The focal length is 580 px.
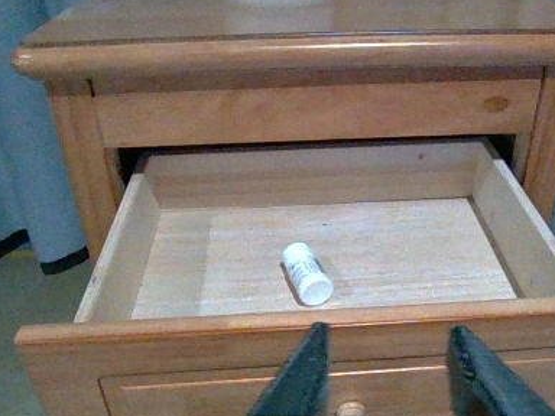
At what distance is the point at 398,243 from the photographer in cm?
53.5

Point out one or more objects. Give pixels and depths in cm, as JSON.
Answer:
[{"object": "tiny white medicine bottle", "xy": [307, 273], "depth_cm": 46.4}]

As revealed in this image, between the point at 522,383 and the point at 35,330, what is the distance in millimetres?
297

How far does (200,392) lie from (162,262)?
7.97 inches

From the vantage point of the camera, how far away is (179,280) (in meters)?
0.506

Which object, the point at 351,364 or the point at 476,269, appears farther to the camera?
the point at 476,269

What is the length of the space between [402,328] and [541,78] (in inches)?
11.39

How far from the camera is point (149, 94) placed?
0.480 m

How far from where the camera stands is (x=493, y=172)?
0.525m

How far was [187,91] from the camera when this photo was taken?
1.569 feet

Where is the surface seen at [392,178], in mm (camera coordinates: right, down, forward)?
(116, -30, 575)

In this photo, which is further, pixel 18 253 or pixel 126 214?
pixel 18 253

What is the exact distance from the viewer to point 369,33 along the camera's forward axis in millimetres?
456

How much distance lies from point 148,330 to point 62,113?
0.246m

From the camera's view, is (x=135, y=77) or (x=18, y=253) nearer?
(x=135, y=77)

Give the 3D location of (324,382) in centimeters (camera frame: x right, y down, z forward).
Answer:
(0.7, 2.5, 8.1)

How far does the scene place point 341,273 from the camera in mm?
503

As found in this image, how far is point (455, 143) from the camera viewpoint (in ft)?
1.813
